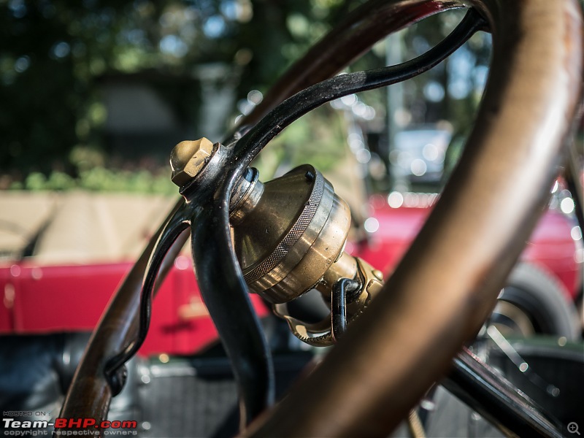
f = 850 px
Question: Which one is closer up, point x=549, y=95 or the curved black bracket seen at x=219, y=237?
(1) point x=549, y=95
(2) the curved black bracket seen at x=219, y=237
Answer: (1) point x=549, y=95

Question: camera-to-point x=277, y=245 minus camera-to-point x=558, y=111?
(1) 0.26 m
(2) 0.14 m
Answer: (2) 0.14 m

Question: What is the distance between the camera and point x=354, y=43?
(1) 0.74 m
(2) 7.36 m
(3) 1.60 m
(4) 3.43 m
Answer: (1) 0.74 m

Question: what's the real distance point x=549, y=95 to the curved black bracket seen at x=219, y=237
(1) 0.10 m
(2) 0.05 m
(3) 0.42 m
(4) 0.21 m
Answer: (4) 0.21 m

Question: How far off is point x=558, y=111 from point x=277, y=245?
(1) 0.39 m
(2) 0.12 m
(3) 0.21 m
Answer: (3) 0.21 m

